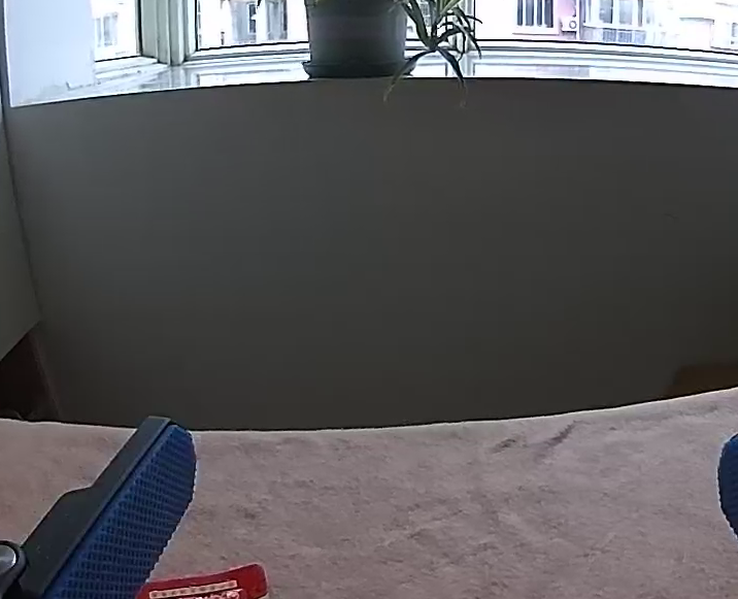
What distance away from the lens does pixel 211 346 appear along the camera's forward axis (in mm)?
885

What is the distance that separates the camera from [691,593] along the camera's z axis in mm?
258

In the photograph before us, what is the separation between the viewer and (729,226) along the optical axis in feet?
2.629

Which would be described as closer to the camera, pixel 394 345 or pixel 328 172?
pixel 328 172

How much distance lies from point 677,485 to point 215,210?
25.55 inches

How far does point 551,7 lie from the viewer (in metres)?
1.387

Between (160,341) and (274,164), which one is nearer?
(274,164)

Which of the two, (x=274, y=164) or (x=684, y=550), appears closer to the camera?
(x=684, y=550)

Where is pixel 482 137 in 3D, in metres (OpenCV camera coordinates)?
(0.140, -0.201, 0.762)

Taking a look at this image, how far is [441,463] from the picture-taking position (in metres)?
0.375

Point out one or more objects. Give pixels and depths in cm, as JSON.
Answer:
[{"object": "table", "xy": [552, 524], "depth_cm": 32.0}]

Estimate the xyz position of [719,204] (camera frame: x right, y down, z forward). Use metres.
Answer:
(0.492, -0.129, 0.788)

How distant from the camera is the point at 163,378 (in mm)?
911

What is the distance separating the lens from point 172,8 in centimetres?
136.1

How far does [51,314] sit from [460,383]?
62.1cm

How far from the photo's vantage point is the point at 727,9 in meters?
1.360

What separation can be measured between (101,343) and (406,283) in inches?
18.29

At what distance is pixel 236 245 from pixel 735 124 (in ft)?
2.300
